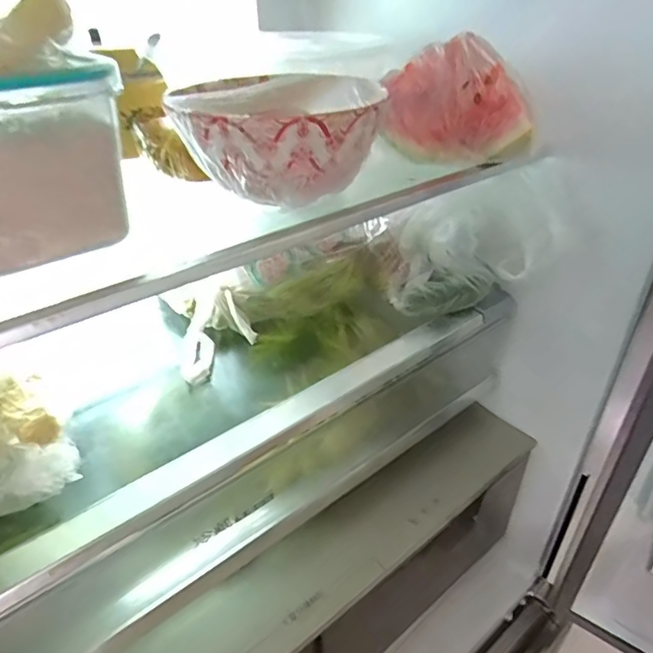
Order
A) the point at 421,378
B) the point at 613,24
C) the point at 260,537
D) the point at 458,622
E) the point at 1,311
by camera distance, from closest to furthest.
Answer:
the point at 1,311 < the point at 613,24 < the point at 260,537 < the point at 421,378 < the point at 458,622

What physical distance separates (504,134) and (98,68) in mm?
309

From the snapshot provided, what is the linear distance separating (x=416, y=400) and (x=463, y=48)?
1.372 feet

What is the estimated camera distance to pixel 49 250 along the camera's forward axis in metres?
0.303

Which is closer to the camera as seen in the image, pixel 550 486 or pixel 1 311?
pixel 1 311

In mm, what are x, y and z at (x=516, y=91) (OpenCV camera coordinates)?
(149, -184, 402)

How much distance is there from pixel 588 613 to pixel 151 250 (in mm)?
777

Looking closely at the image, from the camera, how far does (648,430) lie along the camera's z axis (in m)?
0.594

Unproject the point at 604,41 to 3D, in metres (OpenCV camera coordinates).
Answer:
(0.281, -0.289, 0.518)

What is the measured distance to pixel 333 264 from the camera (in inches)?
22.49

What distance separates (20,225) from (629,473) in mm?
690

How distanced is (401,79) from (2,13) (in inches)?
11.42

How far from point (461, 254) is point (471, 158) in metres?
0.120

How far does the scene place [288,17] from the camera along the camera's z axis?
70.6 cm

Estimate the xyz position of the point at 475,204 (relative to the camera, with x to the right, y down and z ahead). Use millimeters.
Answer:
(162, -132, 557)

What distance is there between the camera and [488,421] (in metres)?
0.713

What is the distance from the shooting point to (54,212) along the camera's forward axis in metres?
0.294

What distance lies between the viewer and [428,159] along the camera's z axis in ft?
1.527

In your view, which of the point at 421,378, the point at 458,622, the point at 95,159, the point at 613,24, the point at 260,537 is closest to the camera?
the point at 95,159

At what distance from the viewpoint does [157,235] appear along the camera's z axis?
43.6cm

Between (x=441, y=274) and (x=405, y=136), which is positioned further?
(x=441, y=274)

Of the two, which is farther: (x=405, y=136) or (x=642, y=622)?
(x=642, y=622)

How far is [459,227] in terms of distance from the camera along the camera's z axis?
538mm
